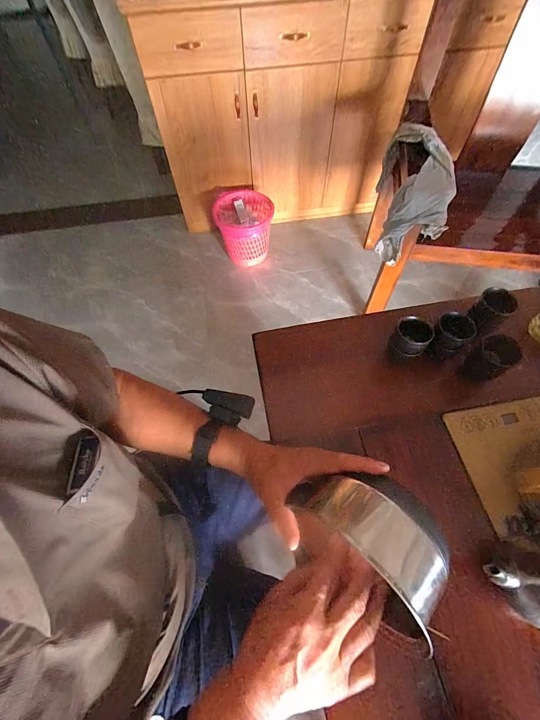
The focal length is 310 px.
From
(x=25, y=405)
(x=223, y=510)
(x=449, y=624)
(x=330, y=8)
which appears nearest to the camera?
(x=25, y=405)

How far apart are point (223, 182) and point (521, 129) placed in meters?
1.20

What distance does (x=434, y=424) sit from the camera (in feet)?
1.60

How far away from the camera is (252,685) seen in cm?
28.3

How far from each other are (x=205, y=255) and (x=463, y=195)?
111.0 cm

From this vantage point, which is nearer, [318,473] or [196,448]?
[318,473]

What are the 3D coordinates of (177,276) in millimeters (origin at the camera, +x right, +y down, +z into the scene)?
(-443, -403, 1513)

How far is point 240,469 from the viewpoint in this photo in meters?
0.41

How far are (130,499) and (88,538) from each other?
2.18 inches

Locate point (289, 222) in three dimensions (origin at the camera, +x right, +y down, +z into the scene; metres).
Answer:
(0.106, -0.762, 1.744)

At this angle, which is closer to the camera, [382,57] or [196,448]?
[196,448]

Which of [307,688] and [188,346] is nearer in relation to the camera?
[307,688]

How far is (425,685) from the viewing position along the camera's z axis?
1.198 ft

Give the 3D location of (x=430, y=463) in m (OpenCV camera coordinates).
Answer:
(0.243, 0.157, 0.477)

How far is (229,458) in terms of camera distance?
403 millimetres

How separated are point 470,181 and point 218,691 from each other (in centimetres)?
153.6

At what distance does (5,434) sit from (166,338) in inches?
44.47

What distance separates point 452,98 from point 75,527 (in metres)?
1.85

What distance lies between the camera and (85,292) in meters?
1.42

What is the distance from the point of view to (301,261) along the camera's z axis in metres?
1.58

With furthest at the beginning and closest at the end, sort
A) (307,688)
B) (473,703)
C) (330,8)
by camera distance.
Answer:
(330,8)
(473,703)
(307,688)

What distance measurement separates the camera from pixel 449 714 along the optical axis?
1.125 feet

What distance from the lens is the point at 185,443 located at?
42.2cm
